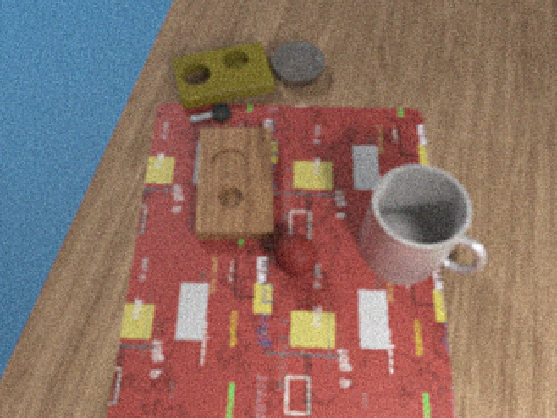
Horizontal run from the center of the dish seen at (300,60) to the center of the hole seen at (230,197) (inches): 8 inches
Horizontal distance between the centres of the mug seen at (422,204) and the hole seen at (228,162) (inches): 8 inches
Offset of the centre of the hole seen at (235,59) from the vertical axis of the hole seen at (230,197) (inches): 8 inches
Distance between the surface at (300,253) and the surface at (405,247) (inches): 4 inches
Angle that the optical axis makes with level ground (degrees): 60°
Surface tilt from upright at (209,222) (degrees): 90°
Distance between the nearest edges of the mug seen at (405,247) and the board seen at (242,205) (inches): 4 inches
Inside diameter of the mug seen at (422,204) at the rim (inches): 3 inches
